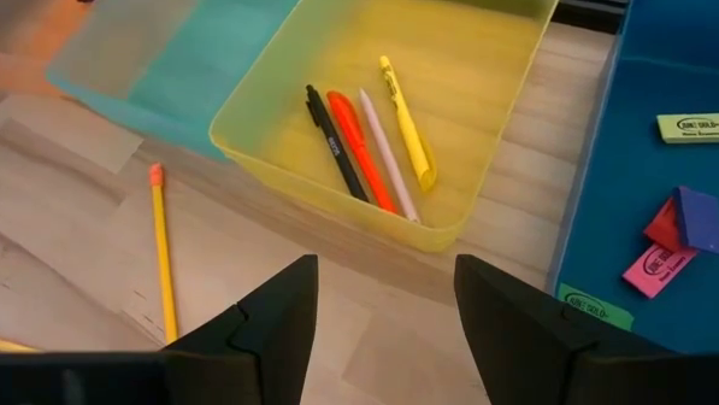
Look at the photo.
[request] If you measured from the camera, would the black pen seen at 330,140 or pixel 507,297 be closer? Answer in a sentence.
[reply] Of the black pen seen at 330,140 and pixel 507,297, the one in front from the camera's view is pixel 507,297.
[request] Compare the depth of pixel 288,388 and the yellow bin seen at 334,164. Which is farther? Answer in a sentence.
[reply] For pixel 288,388 versus the yellow bin seen at 334,164, the deeper object is the yellow bin seen at 334,164.
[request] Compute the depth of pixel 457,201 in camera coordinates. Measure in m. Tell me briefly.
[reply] In camera coordinates, pixel 457,201 has a depth of 0.292 meters.
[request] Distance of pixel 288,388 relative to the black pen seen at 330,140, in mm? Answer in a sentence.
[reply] The vector from the black pen seen at 330,140 to pixel 288,388 has a length of 266 millimeters.
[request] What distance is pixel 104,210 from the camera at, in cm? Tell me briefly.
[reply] The camera sees pixel 104,210 at a depth of 34.6 centimeters.
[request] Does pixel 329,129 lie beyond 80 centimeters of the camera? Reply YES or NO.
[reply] NO
